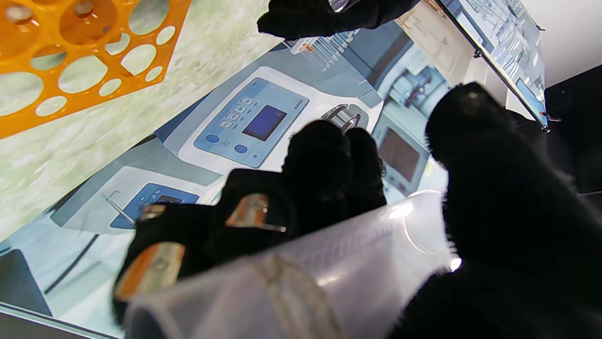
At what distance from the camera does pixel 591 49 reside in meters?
2.835

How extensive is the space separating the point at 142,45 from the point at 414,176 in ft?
3.117

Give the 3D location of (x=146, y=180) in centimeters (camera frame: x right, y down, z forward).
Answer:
(-31.5, 2.0, 52.5)

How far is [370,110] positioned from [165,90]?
0.796m

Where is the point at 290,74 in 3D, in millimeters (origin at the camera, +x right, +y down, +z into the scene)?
(-28, -320, 860)

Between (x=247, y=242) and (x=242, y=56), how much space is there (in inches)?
19.30

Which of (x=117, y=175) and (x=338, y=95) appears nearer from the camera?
(x=117, y=175)

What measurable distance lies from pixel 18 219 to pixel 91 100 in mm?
260

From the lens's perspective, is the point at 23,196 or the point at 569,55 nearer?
the point at 23,196

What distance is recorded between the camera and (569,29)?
2729 millimetres

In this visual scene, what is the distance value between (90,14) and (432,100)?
4.293ft

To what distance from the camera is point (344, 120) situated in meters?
0.888

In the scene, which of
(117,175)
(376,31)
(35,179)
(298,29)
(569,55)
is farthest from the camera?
(569,55)

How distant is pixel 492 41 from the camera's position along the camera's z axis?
1.597m

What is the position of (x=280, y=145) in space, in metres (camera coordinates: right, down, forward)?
(-0.052, -0.068, 0.711)

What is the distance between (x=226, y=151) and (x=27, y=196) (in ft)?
1.248

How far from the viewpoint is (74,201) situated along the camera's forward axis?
0.456 metres

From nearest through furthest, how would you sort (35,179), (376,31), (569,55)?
(35,179) → (376,31) → (569,55)

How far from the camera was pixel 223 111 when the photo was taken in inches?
26.45

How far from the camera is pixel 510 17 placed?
2.088 m

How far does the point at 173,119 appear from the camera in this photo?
0.599 metres

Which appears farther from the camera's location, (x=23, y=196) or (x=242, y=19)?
(x=242, y=19)

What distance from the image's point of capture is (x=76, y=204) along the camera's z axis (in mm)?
456
